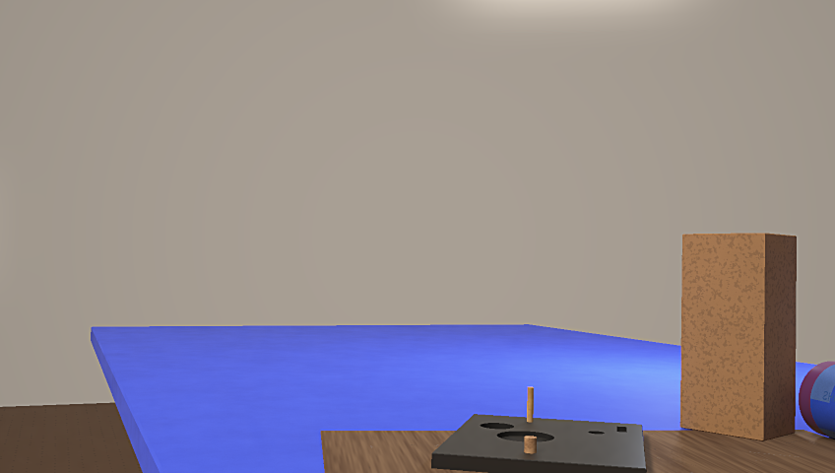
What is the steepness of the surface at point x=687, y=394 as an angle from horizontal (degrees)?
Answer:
90°
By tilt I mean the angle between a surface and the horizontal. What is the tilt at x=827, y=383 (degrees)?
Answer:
58°
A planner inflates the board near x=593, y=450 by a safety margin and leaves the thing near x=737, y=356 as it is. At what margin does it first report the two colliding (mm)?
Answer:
63 mm
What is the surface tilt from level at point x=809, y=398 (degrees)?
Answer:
85°
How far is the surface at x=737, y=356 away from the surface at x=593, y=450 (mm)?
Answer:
191 mm
